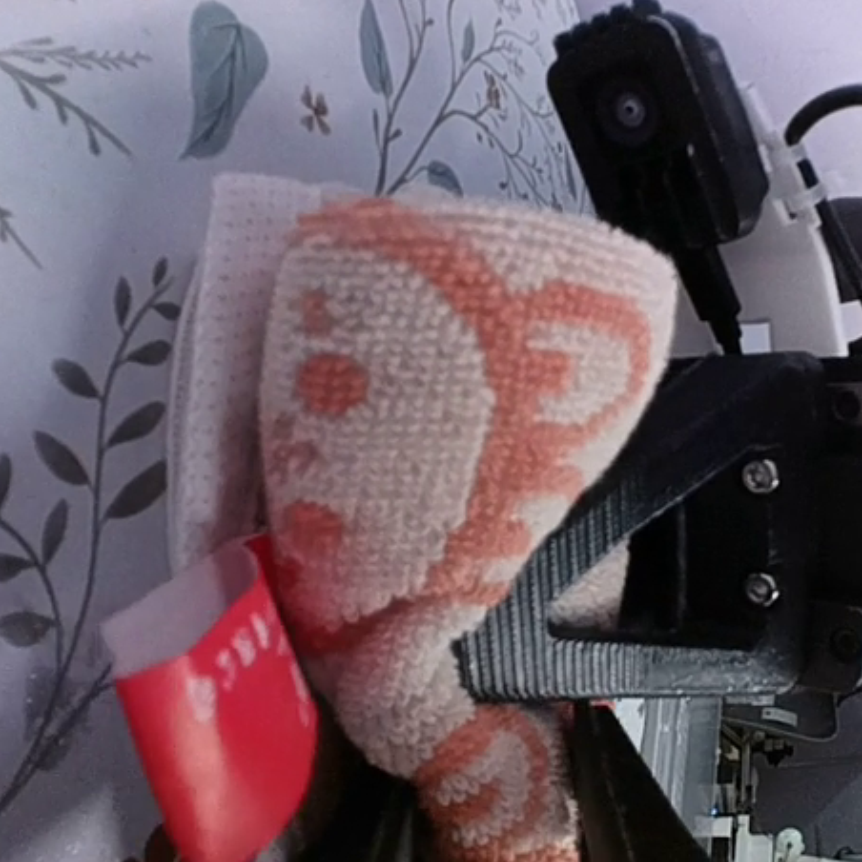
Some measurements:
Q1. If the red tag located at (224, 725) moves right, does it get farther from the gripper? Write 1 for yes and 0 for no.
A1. 0

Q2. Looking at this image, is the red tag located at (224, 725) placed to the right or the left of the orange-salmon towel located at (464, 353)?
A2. left

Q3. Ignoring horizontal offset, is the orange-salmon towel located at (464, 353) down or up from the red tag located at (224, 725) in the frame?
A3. up

